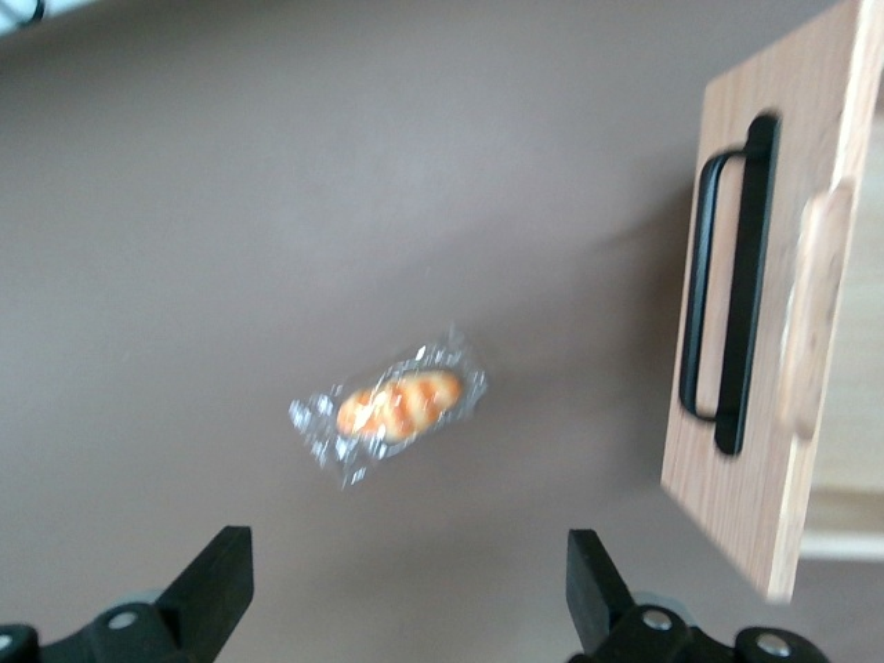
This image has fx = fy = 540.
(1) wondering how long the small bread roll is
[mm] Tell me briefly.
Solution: Maybe 130 mm.
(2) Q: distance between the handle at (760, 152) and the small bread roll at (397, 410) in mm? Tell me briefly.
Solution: Roughly 362 mm in a straight line.
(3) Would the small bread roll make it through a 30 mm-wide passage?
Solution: no
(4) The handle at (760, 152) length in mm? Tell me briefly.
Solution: About 171 mm.
